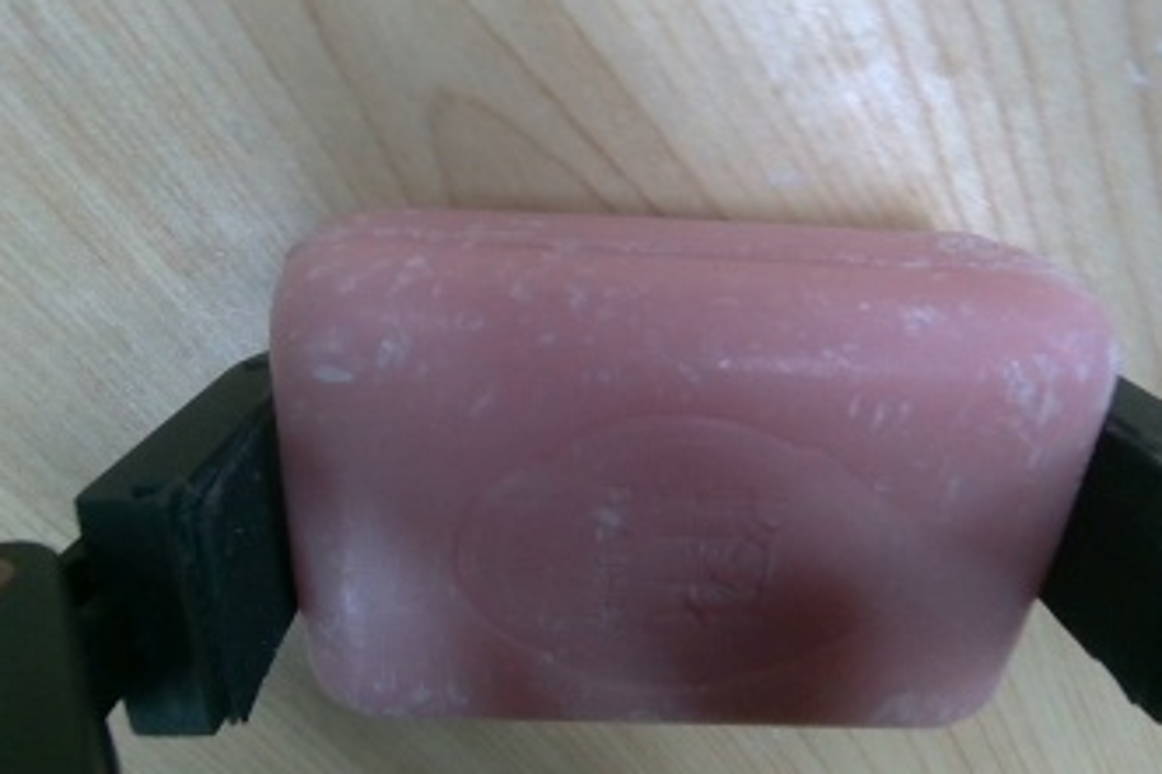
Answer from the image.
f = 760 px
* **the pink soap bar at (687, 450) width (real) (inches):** 2.0
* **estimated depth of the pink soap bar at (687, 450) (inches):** 2.5
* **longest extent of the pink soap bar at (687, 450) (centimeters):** 7.1
